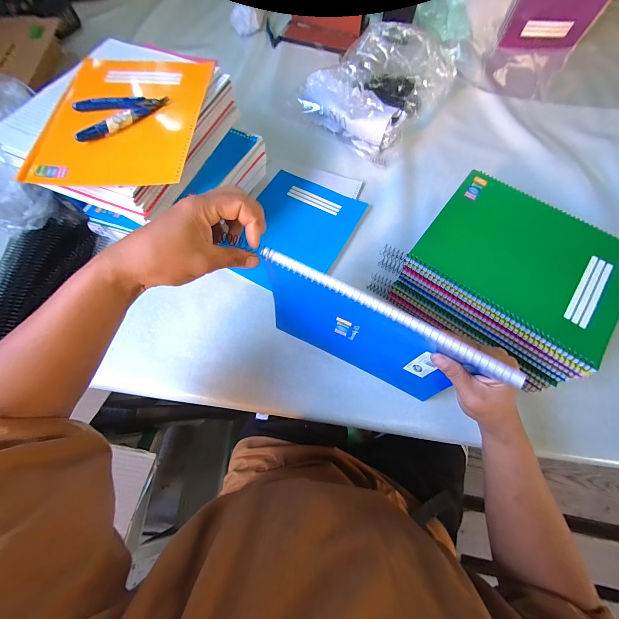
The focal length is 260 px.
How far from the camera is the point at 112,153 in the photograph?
345 mm

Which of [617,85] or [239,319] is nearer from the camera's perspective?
[239,319]

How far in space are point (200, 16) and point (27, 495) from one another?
1.156 meters

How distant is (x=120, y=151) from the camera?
348 mm

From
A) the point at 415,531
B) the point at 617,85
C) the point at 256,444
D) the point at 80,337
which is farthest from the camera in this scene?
the point at 617,85

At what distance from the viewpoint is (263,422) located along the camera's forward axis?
0.492 meters

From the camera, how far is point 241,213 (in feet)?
0.760

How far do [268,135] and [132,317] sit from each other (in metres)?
0.477

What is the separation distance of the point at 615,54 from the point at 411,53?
1.970ft

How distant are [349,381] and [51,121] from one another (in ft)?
1.798

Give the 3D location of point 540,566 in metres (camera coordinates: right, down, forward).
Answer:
(0.220, 0.246, 0.253)

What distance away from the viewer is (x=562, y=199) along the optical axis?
1.741ft

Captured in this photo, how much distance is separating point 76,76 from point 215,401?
1.679 ft

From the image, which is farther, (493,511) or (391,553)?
(493,511)

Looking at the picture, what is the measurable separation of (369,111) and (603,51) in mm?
697

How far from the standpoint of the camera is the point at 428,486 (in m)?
0.457

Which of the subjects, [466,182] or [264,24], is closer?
[466,182]

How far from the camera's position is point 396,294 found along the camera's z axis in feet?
1.383

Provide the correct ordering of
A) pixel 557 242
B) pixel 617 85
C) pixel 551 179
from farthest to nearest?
1. pixel 617 85
2. pixel 551 179
3. pixel 557 242

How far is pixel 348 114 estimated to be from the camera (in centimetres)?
54.2

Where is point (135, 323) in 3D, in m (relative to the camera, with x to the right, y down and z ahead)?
(-0.283, 0.023, 0.431)

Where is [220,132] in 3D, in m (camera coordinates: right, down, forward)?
(-0.142, -0.285, 0.425)

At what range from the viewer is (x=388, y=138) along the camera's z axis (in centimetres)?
53.6
